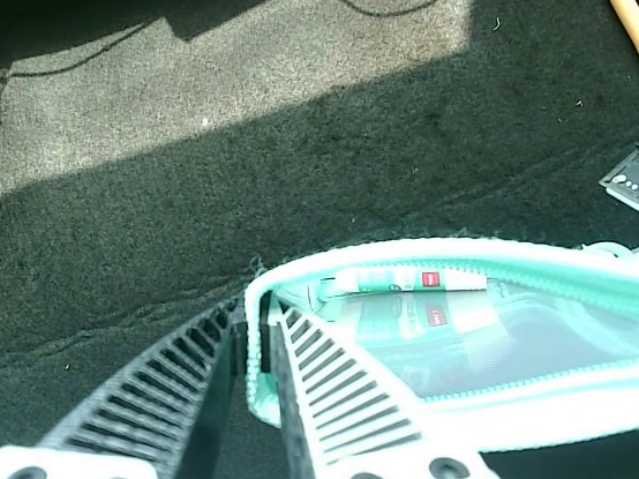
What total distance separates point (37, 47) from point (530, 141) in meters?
0.259

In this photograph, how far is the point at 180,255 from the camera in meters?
0.275

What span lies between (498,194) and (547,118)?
0.045 metres

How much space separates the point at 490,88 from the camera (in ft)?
0.883

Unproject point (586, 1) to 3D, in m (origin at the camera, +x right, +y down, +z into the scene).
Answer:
(0.131, -0.117, 0.264)

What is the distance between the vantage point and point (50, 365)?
0.281 meters

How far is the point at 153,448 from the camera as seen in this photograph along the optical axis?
8.4 cm

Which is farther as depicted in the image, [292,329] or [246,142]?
[246,142]

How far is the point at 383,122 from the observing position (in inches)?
10.65

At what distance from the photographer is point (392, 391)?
96 mm

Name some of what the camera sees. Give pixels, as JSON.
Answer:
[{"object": "pouch", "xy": [452, 326]}]

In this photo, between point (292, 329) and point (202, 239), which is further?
point (202, 239)

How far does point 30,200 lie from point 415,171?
0.202 metres

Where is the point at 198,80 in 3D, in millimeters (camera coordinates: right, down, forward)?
(-62, -82, 267)

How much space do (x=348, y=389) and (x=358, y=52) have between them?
20.8 cm

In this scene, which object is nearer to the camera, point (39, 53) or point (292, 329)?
point (292, 329)

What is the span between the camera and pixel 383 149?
27.2 cm

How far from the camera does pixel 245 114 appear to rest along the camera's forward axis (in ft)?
0.882
